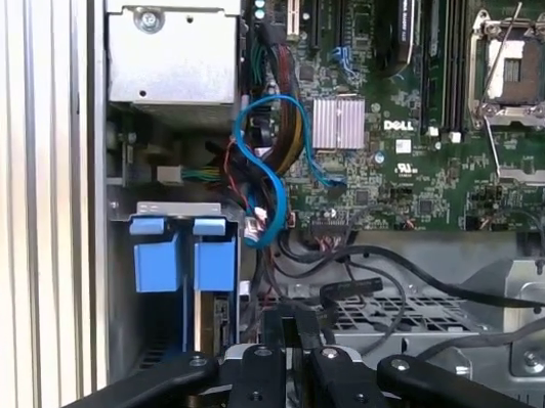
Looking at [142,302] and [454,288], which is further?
[454,288]

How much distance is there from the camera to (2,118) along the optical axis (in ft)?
1.14

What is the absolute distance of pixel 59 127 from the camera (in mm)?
354

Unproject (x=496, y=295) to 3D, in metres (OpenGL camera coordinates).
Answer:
(0.161, -0.066, -0.297)

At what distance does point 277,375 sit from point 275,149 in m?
0.21

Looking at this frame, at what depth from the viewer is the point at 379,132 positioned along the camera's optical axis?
35.4 cm

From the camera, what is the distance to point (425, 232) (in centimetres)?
37.7

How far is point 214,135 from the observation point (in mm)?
335

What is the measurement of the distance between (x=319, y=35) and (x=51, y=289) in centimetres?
32.9

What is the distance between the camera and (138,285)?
21.2 centimetres

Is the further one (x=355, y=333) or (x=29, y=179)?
(x=29, y=179)

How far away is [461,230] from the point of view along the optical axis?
0.37 metres

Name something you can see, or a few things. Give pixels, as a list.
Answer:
- black wire connector (351, 287)
- blue wire (281, 199)

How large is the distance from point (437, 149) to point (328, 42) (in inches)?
5.25

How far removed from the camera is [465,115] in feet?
1.17

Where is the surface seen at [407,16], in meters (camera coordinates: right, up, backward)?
(0.092, 0.128, -0.278)

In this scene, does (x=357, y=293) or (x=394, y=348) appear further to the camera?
(x=357, y=293)

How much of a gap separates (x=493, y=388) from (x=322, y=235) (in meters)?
0.17
